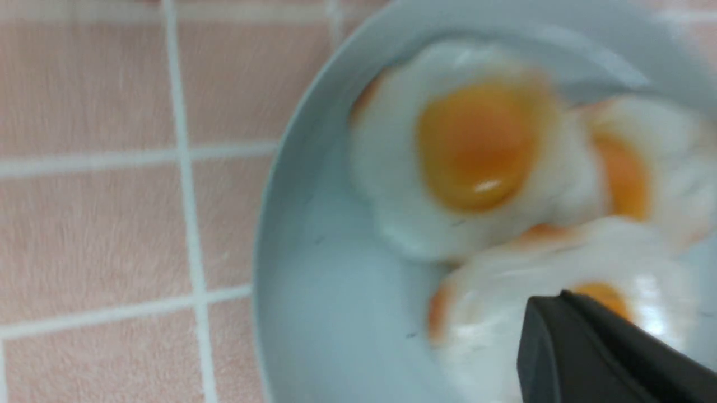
> Tell me how far into the scene the surface at x=323, y=249 sits, measured from the camera. No need to be exact.
About 171 millimetres.
> Tell me how far into the scene the surface at x=412, y=374 sits, measured from the camera. No need to be exact.
About 173 millimetres.
> Tell me how far into the scene the surface at x=208, y=271 sits, measured from the camera. No need to be exact.
About 160 millimetres.
> Tell me how far into the scene the surface at x=222, y=198 sits, measured from the camera. No need to be exact.
About 165 millimetres.
> Tell me how far into the scene the surface at x=171, y=137 sits, measured from the camera. No need to be exact.
About 164 millimetres.
> Tell me how far into the scene the surface at x=308, y=37 sits, measured from the camera. No need to be exact.
About 187 millimetres.
> Find the depth of the surface at x=99, y=261. No need to be exact.
About 151 millimetres.
